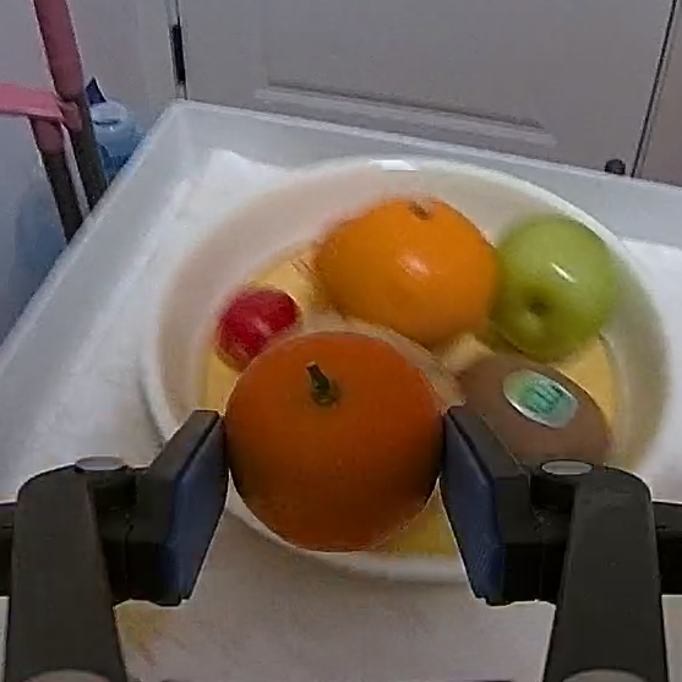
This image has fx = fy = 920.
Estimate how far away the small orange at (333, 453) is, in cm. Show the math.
True size ~ 3.5 cm
Opposite edges: (333, 332), (333, 550)
Apparent size = 550 - 332 = 218 px
Distance from the camera = focal length * true size / apparent size = 920 * 3.5 / 218 = 14.8 cm
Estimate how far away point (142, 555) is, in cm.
10.2
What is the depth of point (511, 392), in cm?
29.5
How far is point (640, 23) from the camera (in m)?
1.24
